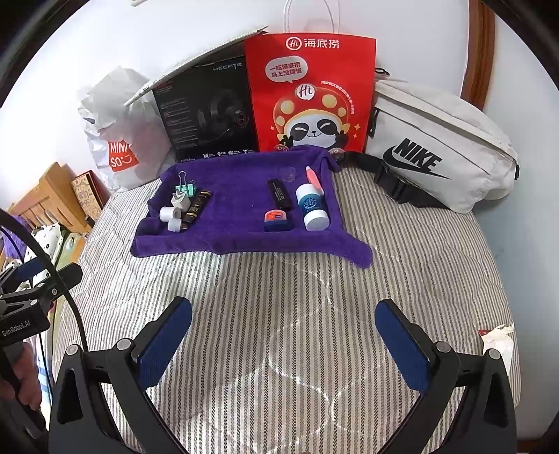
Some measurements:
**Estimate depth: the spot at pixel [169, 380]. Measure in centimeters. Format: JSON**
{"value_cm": 20}

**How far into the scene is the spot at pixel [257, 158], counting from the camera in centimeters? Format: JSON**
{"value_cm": 41}

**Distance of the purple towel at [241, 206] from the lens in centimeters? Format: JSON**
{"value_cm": 37}

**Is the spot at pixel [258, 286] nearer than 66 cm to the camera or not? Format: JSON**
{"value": true}

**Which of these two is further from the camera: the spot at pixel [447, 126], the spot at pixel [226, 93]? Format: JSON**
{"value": "spot at pixel [226, 93]"}

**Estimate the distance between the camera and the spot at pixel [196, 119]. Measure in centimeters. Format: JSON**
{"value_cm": 38}

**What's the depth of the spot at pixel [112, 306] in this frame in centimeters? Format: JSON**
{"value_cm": 27}

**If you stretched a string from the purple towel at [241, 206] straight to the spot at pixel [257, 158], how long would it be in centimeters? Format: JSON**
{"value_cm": 11}

